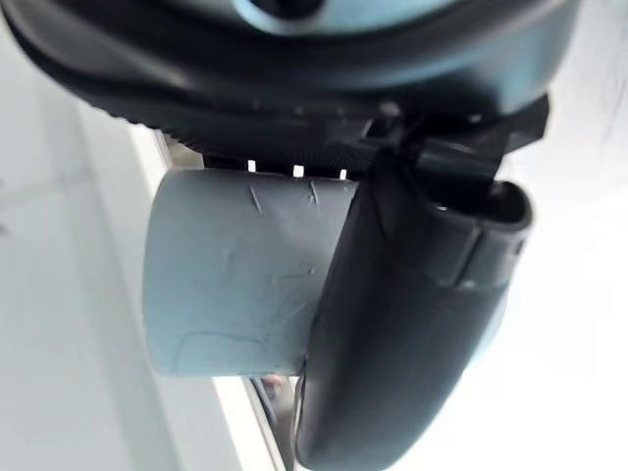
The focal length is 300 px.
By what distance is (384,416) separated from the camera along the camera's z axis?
6.6 centimetres

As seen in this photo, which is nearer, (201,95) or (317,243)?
(201,95)

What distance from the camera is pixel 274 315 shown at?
0.254 feet

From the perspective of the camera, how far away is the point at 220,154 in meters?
0.08

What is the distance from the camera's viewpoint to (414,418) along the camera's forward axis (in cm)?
6.6

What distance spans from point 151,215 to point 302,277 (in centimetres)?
4.4

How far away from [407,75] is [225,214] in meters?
0.06

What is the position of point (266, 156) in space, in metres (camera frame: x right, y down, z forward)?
(-0.016, -0.024, 0.079)

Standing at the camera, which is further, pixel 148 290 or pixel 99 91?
pixel 148 290

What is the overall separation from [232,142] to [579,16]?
0.43m

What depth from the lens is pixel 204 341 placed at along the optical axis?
0.251 feet

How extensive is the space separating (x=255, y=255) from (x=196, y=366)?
33 mm

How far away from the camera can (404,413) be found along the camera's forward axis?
0.214 feet

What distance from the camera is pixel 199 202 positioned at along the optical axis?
0.268 ft

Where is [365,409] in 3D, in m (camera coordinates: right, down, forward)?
(0.008, 0.036, 0.066)

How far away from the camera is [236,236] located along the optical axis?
0.08 m

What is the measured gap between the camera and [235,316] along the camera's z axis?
7.7cm

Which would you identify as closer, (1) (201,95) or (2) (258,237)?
(1) (201,95)

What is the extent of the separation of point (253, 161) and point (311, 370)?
0.198 ft

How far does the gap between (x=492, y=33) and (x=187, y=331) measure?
8.5cm

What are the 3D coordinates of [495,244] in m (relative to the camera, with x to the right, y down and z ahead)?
(0.027, 0.000, 0.048)
